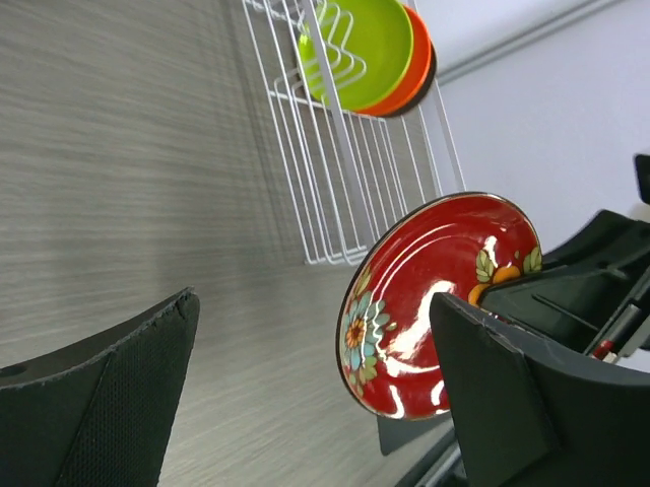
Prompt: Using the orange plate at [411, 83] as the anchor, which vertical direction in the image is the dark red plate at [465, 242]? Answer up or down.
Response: Down.

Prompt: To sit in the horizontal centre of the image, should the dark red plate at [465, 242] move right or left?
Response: Left.

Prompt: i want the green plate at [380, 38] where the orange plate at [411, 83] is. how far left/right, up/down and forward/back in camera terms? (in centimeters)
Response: Right: 5 cm, then down: 4 cm, then forward: 3 cm.

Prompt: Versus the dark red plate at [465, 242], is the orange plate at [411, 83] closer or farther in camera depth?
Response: Farther.

